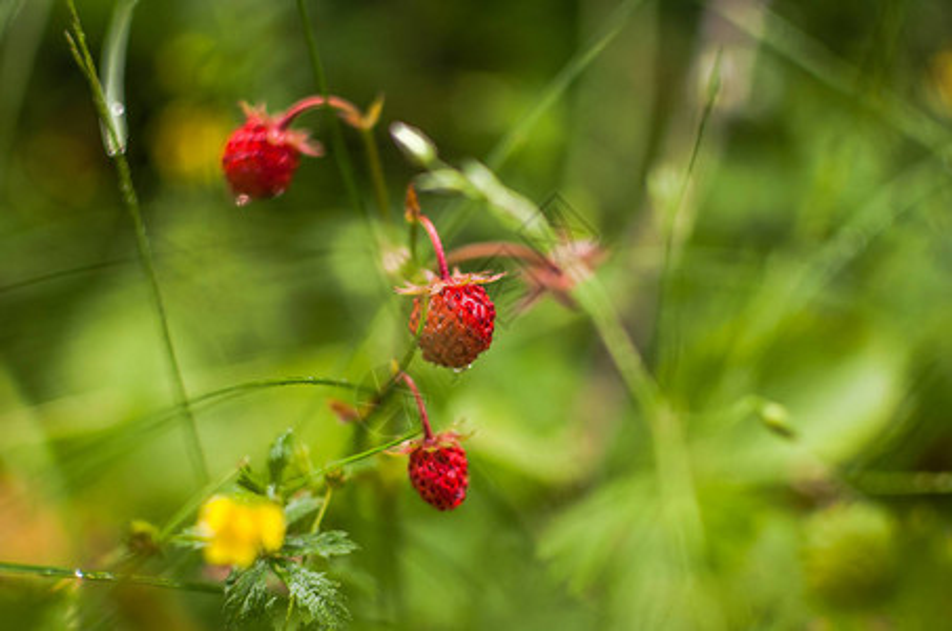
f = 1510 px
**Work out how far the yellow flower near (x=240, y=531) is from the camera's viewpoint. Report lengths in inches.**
6.9 in

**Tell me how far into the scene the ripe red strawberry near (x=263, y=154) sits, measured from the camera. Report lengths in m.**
0.207 m

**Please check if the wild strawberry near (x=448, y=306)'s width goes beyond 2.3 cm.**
no

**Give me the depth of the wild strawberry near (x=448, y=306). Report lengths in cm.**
18.4 cm

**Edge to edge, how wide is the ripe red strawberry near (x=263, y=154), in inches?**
0.4 in

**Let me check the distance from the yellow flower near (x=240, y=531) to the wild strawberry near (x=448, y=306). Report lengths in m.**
0.037 m

